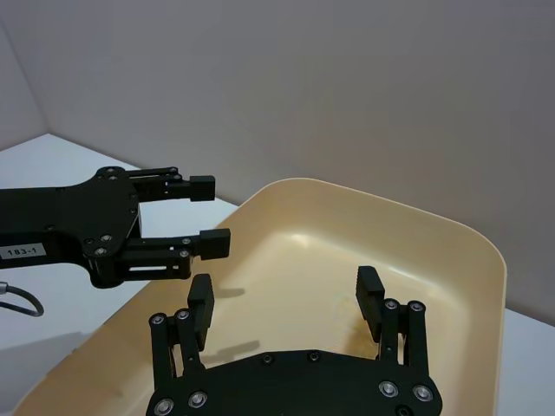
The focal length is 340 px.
Measured from the camera, the surface at column 488, row 359 is 23.5 centimetres away.
The surface at column 367, row 210 sits 36.5 centimetres from the camera.
The estimated distance from the surface at column 46, row 341 to the surface at column 118, row 16 is 38.6 centimetres.
Measured from the camera, the farther of the surface at column 109, row 51 and the surface at column 368, row 91 is the surface at column 109, row 51.
The surface at column 118, row 16 has a depth from the camera of 42.5 centimetres.
Measured from the camera, the surface at column 46, row 341 is 34.4 centimetres away.
The z-distance from the camera to the surface at column 358, row 110 is 32.0 centimetres.
